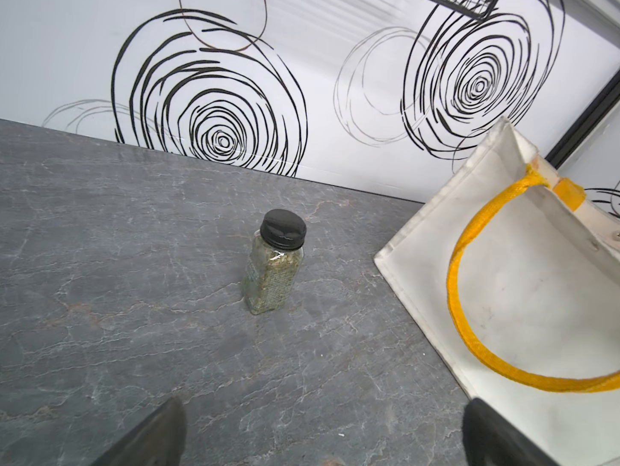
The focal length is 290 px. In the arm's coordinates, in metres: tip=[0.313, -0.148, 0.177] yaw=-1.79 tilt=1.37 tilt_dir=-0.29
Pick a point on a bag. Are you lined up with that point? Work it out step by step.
Bag: pixel (539, 273)
Going straight down, the gripper lands: below the picture
Error right in the picture ≈ 0.257 m
Error up in the picture ≈ 0.178 m
Picture right, in the arm's axes = (cos(yaw), sin(yaw)) = (cos(-1.79), sin(-1.79)) = (-0.217, -0.976)
Picture up, in the arm's axes = (-sin(yaw), cos(yaw)) = (0.976, -0.217)
Move = error right * picture right + error up * picture up = 0.257 * (-0.217, -0.976) + 0.178 * (0.976, -0.217) = (0.118, -0.289) m
Goal = tip + move = (0.313, -0.148) + (0.118, -0.289) = (0.431, -0.437) m
Distance to move = sqrt(0.118^2 + (-0.289)^2) = 0.312 m
Lined up (within 0.02 m)? 0.312 >= 0.02, so no
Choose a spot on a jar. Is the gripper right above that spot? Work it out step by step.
Jar: pixel (273, 273)
Going straight down, the gripper lands: below the picture
Error right in the picture ≈ -0.015 m
Error up in the picture ≈ 0.152 m
Picture right, in the arm's axes = (cos(yaw), sin(yaw)) = (cos(-1.79), sin(-1.79)) = (-0.217, -0.976)
Picture up, in the arm's axes = (-sin(yaw), cos(yaw)) = (0.976, -0.217)
Move = error right * picture right + error up * picture up = -0.015 * (-0.217, -0.976) + 0.152 * (0.976, -0.217) = (0.152, -0.018) m
Goal = tip + move = (0.313, -0.148) + (0.152, -0.018) = (0.465, -0.166) m
Distance to move = sqrt(0.152^2 + (-0.018)^2) = 0.153 m
Lined up (within 0.02 m)? 0.153 >= 0.02, so no
